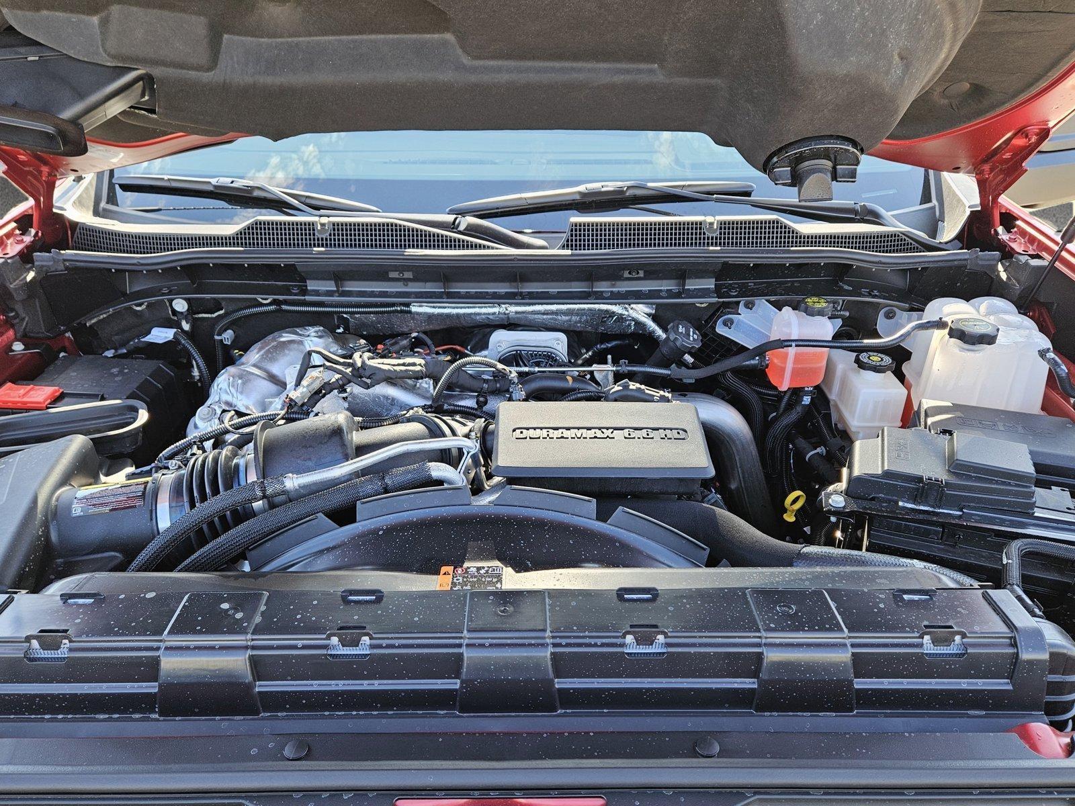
Operator: What depth would a depth sensor at the camera report for the windshield at (484, 169)? No need to be exact.
Robot: ~1.8 meters
Operator: What's the spatial distance between the cowl vent grille at (459, 242) and the windshield at (484, 169)? No need to be exact.
Robot: ~0.3 meters
